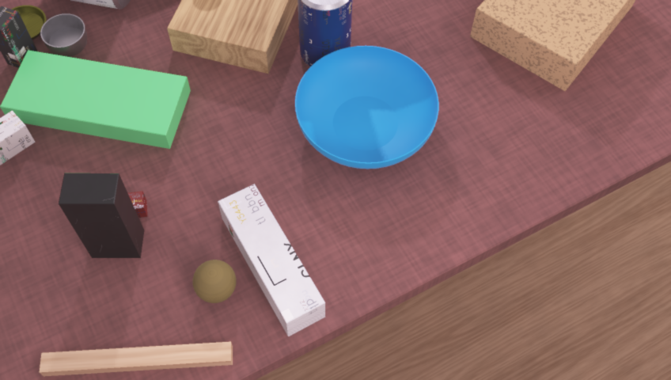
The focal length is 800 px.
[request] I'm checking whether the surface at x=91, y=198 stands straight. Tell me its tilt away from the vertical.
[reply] Around 90°
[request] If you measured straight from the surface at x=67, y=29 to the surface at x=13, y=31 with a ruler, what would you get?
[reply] Around 4in
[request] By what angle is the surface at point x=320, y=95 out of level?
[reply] Around 30°
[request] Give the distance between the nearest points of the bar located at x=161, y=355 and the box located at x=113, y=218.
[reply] Around 4in
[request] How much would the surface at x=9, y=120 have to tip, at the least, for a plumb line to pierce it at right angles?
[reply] Around 0°
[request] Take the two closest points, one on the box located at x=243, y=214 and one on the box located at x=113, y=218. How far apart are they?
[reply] Around 4in
